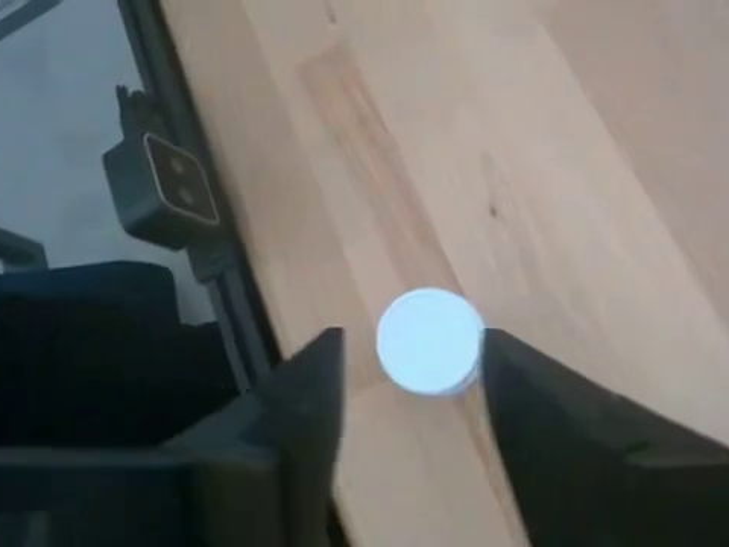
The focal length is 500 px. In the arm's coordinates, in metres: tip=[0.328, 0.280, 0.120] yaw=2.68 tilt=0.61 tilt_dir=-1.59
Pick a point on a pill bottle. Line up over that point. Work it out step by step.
Pill bottle: pixel (430, 341)
Where the gripper would land: (446, 359)
Error right in the image ≈ -0.005 m
Error up in the image ≈ 0.005 m
Image right, in the arm's axes = (cos(yaw), sin(yaw)) = (cos(2.68), sin(2.68)) = (-0.895, 0.445)
Image up, in the arm's axes = (-sin(yaw), cos(yaw)) = (-0.445, -0.895)
Move = error right × image right + error up × image up = -0.005 × (-0.895, 0.445) + 0.005 × (-0.445, -0.895) = (0.002, -0.007) m
New position = tip + move = (0.328, 0.280) + (0.002, -0.007) = (0.330, 0.273) m
Length of the move = √(0.002² + (-0.007)²) = 0.007 m
Lined up already (within 0.02 m)? 0.007 < 0.02, so yes
